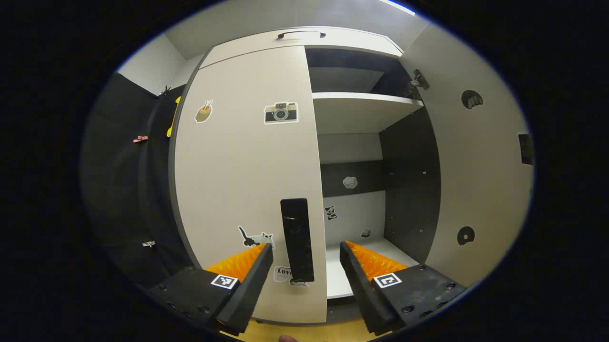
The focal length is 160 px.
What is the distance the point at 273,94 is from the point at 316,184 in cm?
16.7

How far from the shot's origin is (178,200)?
200 millimetres

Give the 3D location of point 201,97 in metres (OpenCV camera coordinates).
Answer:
(-0.190, -0.162, 0.205)

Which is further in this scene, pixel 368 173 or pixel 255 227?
pixel 368 173

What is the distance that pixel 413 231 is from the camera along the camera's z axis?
11.92 inches

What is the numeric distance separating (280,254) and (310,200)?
109mm

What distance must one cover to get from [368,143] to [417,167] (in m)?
0.228

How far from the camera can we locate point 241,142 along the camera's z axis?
20.2 cm

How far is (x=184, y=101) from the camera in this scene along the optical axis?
205 millimetres

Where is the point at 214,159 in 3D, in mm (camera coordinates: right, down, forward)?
(-132, -24, 202)

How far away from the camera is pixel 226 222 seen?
0.658ft

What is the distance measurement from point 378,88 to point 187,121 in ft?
1.761

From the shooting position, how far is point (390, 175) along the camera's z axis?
0.445 metres

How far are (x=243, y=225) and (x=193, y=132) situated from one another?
19.4 cm

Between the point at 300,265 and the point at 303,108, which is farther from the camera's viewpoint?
the point at 303,108

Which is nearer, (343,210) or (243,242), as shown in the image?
(243,242)

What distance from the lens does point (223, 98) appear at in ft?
0.671

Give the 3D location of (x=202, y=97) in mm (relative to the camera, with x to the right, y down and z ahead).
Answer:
(-188, -163, 205)

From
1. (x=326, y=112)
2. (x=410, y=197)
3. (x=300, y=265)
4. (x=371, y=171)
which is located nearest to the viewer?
(x=300, y=265)

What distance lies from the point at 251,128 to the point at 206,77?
7.94 inches

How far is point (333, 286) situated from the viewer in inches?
10.45

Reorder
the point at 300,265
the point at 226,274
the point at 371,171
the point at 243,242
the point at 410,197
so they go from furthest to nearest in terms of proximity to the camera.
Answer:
1. the point at 371,171
2. the point at 410,197
3. the point at 243,242
4. the point at 300,265
5. the point at 226,274

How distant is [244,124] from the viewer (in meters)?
0.203
